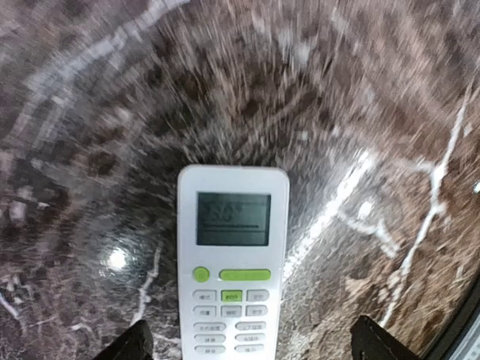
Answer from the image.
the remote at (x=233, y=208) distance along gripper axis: 55 mm
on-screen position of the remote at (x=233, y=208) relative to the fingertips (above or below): above
